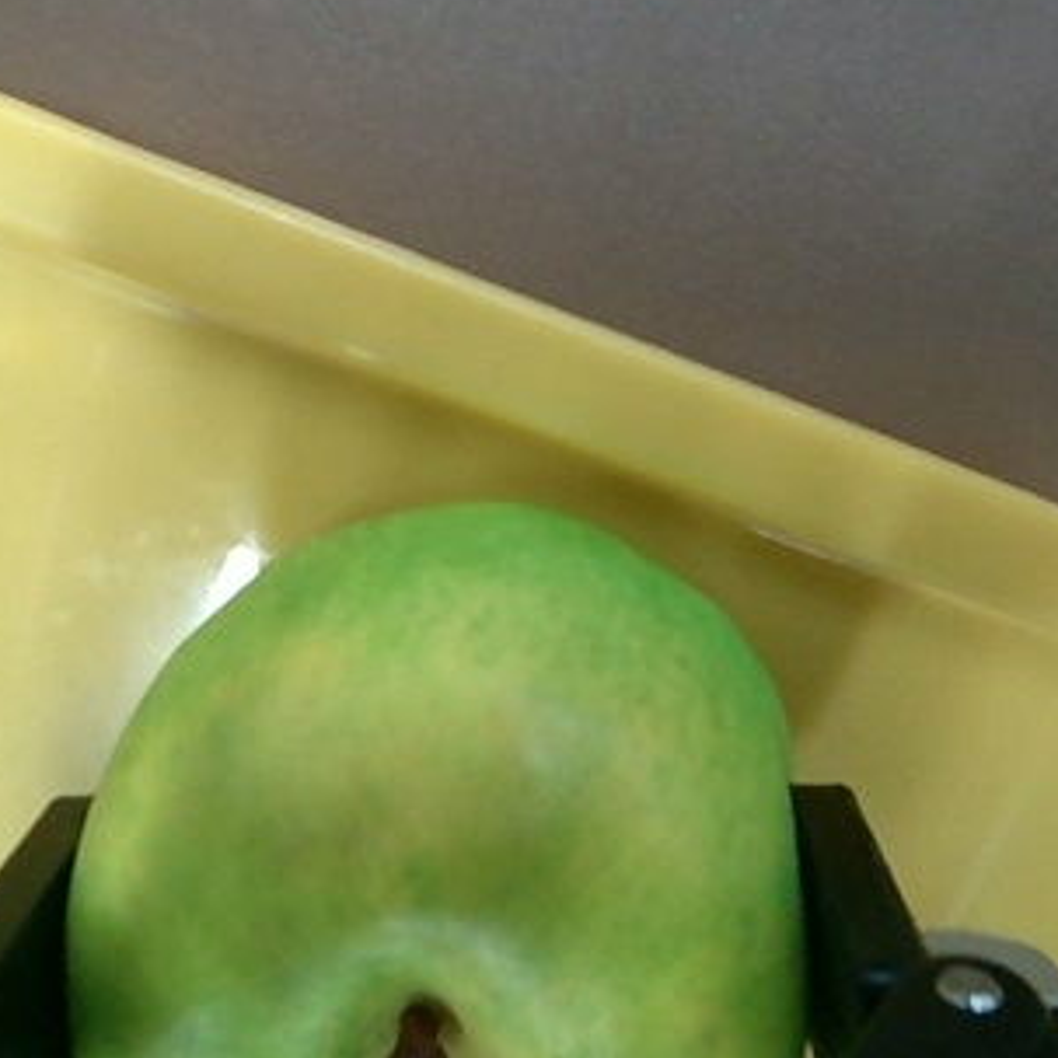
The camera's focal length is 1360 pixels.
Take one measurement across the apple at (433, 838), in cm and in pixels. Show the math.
Real span ≈ 6.9 cm
Edge pixels: (82, 838), (794, 838)
Span in the image = 794 − 82 = 712 px
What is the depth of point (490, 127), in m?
0.173
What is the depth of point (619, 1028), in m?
0.119
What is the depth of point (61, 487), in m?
0.183
